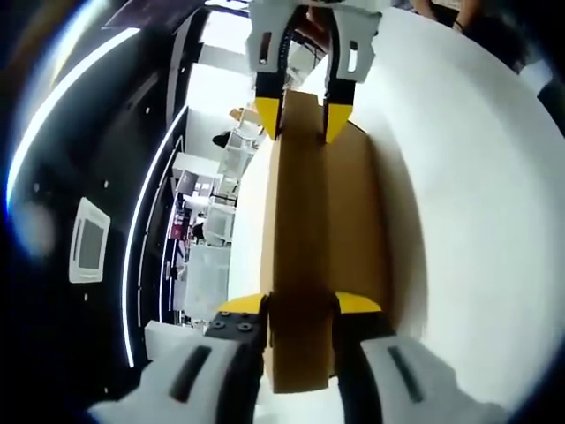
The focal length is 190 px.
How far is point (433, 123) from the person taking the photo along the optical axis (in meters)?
0.141

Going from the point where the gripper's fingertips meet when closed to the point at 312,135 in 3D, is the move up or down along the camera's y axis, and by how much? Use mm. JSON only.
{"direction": "up", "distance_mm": 121}

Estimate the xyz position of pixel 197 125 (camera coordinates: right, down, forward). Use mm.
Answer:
(-2853, -2539, 4436)

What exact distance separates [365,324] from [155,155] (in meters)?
5.196

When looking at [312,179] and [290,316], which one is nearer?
[290,316]

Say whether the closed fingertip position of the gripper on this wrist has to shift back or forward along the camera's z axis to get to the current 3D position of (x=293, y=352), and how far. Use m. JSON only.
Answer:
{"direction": "back", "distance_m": 0.034}

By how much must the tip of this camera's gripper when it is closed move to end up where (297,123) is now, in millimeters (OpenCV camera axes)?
(5, -138, 42)

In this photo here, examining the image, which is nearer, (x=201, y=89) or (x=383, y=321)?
(x=383, y=321)

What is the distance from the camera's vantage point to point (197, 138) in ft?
15.664

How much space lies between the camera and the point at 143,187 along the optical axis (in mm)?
3305

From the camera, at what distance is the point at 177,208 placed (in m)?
4.153

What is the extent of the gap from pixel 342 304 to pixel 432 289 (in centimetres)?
9.8

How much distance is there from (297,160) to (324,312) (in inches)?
4.36

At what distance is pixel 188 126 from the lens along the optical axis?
4.409 m

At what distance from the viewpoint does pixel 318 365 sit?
87 mm

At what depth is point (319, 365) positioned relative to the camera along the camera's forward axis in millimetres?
87

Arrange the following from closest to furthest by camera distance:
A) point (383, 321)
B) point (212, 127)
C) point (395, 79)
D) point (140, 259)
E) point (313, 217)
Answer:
point (383, 321) < point (313, 217) < point (395, 79) < point (140, 259) < point (212, 127)

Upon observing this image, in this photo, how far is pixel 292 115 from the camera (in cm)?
17.2

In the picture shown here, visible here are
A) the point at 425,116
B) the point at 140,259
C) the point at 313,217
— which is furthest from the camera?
the point at 140,259

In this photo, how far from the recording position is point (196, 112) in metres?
4.119

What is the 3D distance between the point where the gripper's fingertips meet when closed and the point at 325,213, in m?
0.055

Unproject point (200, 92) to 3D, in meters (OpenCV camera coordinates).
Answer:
(-2.495, -3.190, 3.672)

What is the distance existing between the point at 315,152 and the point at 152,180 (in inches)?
206.44

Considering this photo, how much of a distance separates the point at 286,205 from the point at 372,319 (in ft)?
0.287

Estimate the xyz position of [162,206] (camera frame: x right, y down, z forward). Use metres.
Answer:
(-3.811, -0.195, 4.360)

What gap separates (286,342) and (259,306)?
0.031 metres
